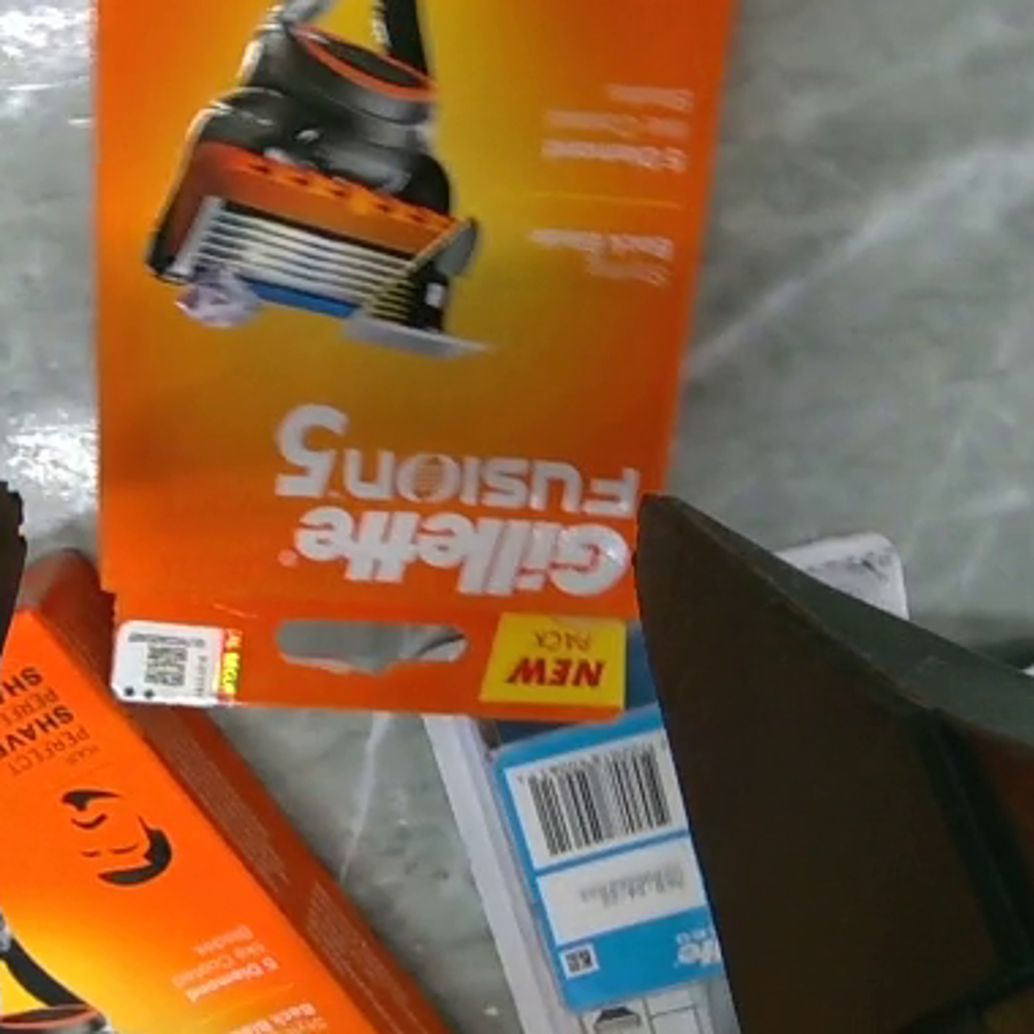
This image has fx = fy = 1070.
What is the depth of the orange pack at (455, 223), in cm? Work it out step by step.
Actual size ≈ 9.8 cm
Edges: (99, 223), (700, 223)
Size in pixels = 700 - 99 = 601 px
Distance from the camera = focal length * actual size / size in pixels = 1070 * 9.8 / 601 = 17.4 cm
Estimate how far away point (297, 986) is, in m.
0.221
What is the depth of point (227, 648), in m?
0.199
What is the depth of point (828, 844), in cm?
8.6
